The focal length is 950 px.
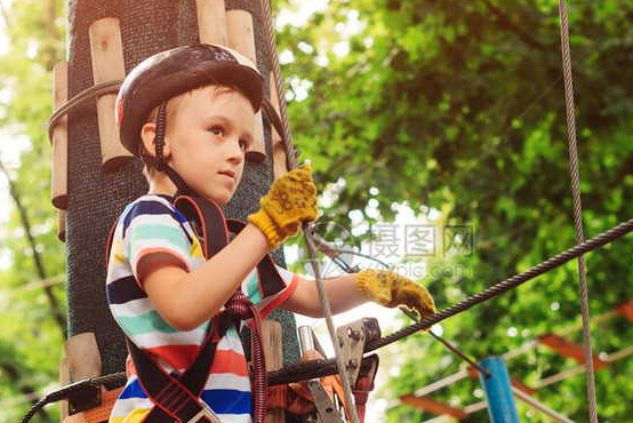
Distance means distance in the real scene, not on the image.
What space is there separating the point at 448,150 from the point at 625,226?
596 cm

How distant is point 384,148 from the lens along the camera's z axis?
7337 mm

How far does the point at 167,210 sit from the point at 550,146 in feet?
22.0

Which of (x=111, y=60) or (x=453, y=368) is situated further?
(x=453, y=368)

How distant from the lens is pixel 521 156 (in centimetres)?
784

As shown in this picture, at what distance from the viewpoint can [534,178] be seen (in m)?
8.11

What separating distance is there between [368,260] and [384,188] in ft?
14.2

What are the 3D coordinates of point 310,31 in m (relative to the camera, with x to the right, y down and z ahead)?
(-0.04, -1.39, 7.39)

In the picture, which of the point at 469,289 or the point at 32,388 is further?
the point at 32,388

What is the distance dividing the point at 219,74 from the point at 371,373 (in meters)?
0.72

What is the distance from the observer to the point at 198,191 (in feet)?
6.15

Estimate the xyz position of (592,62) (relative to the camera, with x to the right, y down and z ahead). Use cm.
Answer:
(220, -119, 748)

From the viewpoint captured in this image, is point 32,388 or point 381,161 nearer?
point 381,161

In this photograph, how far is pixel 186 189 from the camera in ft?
6.17

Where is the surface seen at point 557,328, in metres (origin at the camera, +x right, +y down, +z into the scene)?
(2.35, 1.14, 9.08)

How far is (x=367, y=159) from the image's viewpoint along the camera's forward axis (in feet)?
23.6

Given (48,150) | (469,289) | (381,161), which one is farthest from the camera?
(48,150)

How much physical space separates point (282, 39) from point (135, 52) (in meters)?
4.30

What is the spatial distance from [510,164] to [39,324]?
722 centimetres

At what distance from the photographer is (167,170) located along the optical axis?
1890 millimetres

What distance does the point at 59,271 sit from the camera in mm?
12243

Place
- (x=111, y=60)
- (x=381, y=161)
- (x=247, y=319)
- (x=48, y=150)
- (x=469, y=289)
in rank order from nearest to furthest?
(x=247, y=319) < (x=111, y=60) < (x=381, y=161) < (x=469, y=289) < (x=48, y=150)

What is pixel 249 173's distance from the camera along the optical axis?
8.17 feet
